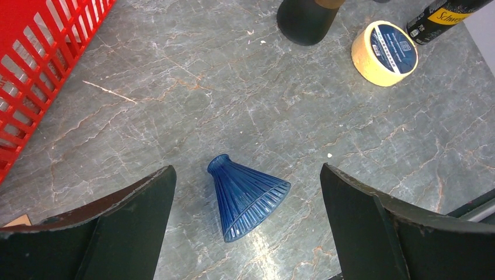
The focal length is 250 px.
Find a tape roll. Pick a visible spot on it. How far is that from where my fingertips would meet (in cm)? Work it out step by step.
Where the fingertips would meet: at (248, 172), depth ≈ 14.9 cm
Tape roll: at (384, 52), depth ≈ 40.7 cm
Ahead = object depth − fingertip depth = 40.7 − 14.9 = 25.8 cm
Right of the fingertips ≈ 21.8 cm
Down from the fingertips ≈ -16.2 cm
Straight-line distance = √(ahead² + right² + down²) = √(25.8² + 21.8² + (-16.2)²) = 37.5 cm
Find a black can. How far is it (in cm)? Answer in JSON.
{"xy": [430, 23], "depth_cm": 44.7}
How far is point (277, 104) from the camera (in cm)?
37.3
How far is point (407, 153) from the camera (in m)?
0.415
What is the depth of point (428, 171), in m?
0.417
